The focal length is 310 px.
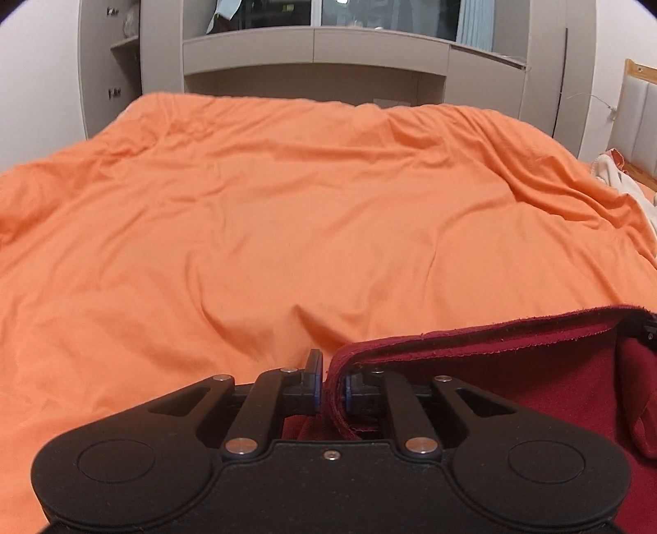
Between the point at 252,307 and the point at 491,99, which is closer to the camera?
the point at 252,307

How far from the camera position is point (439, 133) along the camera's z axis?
0.612 meters

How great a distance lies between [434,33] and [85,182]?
7.965ft

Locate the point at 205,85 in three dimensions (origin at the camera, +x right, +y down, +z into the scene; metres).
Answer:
(-0.717, -1.112, 1.347)

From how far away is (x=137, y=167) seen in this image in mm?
570

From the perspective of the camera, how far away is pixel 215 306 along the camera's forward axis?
27.1 centimetres

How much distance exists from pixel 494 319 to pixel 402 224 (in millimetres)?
185

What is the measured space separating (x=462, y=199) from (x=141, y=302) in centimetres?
50.1

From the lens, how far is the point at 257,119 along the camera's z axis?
29.06 inches

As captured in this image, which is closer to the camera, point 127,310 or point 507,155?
point 127,310

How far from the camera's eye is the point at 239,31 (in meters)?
1.071

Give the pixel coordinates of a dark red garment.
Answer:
(493, 370)

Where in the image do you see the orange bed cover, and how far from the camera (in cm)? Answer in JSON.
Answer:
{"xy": [288, 206], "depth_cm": 44.2}

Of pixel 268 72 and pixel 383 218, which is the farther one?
pixel 268 72

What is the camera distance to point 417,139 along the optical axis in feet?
1.999

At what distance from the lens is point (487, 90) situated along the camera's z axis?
123.3 cm

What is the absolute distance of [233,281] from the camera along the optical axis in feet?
0.988

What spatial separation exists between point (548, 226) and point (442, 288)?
0.329 meters

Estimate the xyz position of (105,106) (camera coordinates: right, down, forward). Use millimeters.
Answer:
(-1321, -1033, 1180)
